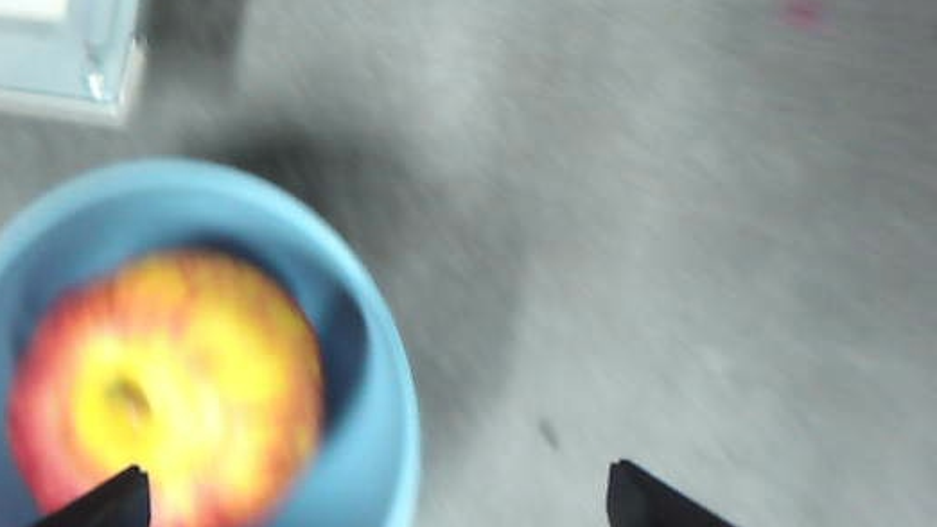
Give me the range from the camera to the apple at <176, 368>.
1) 32 centimetres
2) 57 centimetres
3) 18 centimetres
4) 101 centimetres
=> 3) 18 centimetres
Verify: TCP axis passes within 2 centimetres of the apple at <176, 368>.
1) Yes
2) No
=> 2) No
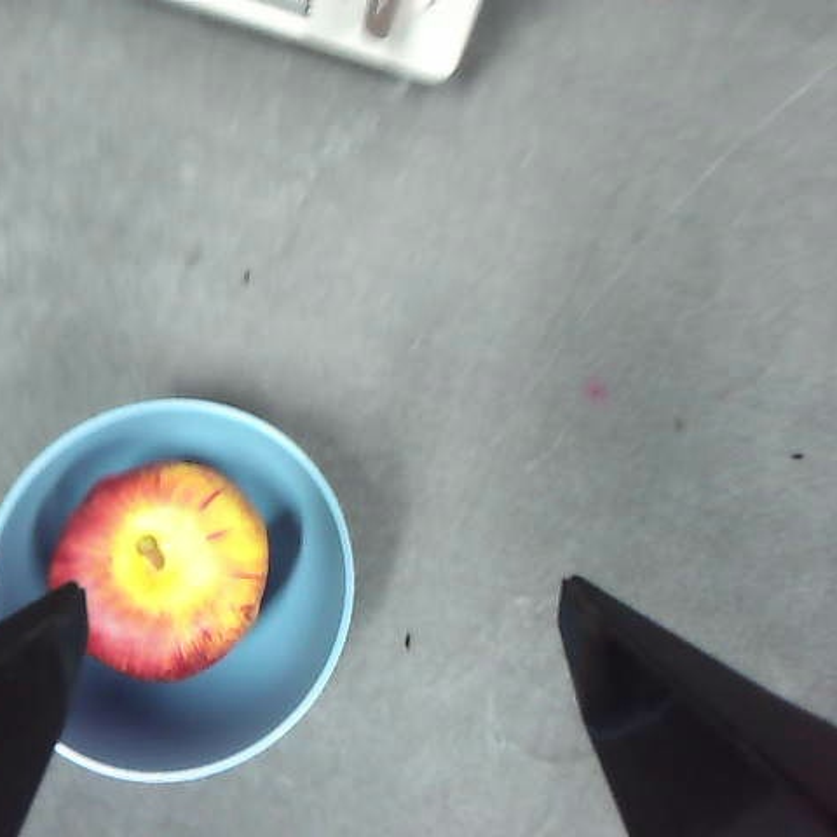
Give me the range from the camera to the blue bowl at <138, 731>.
1) 3 centimetres
2) 6 centimetres
3) 26 centimetres
4) 13 centimetres
=> 3) 26 centimetres
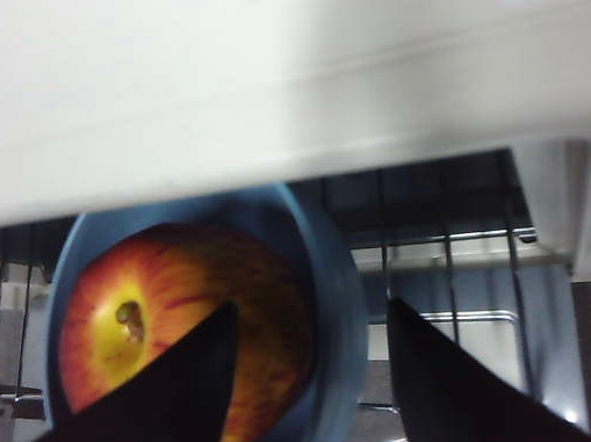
Give me the range from the camera to the apple at <157, 283>.
1) 29 centimetres
2) 13 centimetres
3) 43 centimetres
4) 20 centimetres
=> 2) 13 centimetres
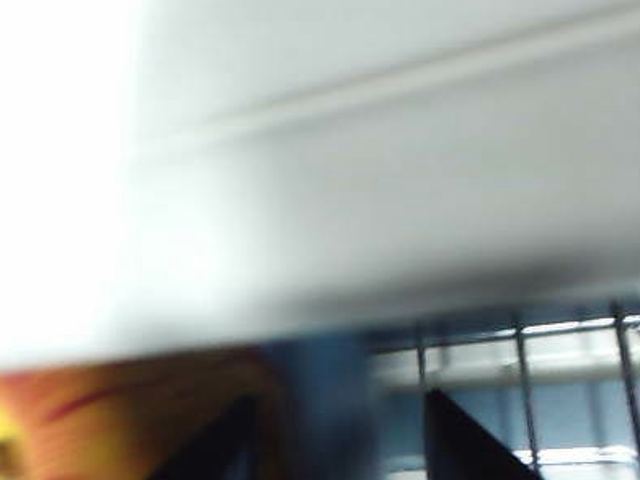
Give me the range from the camera to the apple at <22, 456>.
1) 13 centimetres
2) 5 centimetres
3) 8 centimetres
=> 1) 13 centimetres
